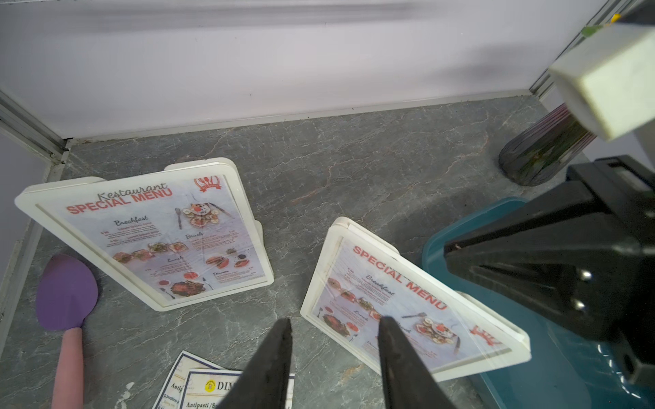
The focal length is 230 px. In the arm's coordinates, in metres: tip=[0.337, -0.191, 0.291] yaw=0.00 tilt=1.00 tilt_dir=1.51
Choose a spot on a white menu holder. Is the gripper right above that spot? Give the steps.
White menu holder: at (367, 284)
Spot straight below the gripper: (312, 342)
Error right in the image ~ 0.044 m
Error up in the image ~ 0.041 m
Image right, in the arm's axes = (cos(yaw), sin(yaw)) = (cos(0.00), sin(0.00)) = (1.000, 0.000)
Image up, in the arm's axes = (-sin(yaw), cos(yaw)) = (0.000, 1.000)
Move = error right * image right + error up * image up = 0.044 * (1.000, 0.000) + 0.041 * (0.000, 1.000) = (0.044, 0.041) m
Target = tip + move = (0.337, -0.191) + (0.044, 0.041) = (0.381, -0.150) m
Distance to move = sqrt(0.044**2 + 0.041**2) = 0.060 m
Lined up (within 0.02 m)? 0.060 >= 0.02, so no
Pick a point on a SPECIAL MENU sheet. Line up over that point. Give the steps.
SPECIAL MENU sheet: at (169, 227)
Spot straight below the gripper: (312, 342)
Error right in the image ~ -0.154 m
Error up in the image ~ 0.093 m
Image right, in the arm's axes = (cos(yaw), sin(yaw)) = (cos(0.00), sin(0.00)) = (1.000, 0.000)
Image up, in the arm's axes = (-sin(yaw), cos(yaw)) = (0.000, 1.000)
Move = error right * image right + error up * image up = -0.154 * (1.000, 0.000) + 0.093 * (0.000, 1.000) = (-0.154, 0.093) m
Target = tip + move = (0.337, -0.191) + (-0.154, 0.093) = (0.183, -0.098) m
Distance to move = sqrt((-0.154)**2 + 0.093**2) = 0.180 m
Lined up before moving (within 0.02 m)? 0.180 >= 0.02, so no
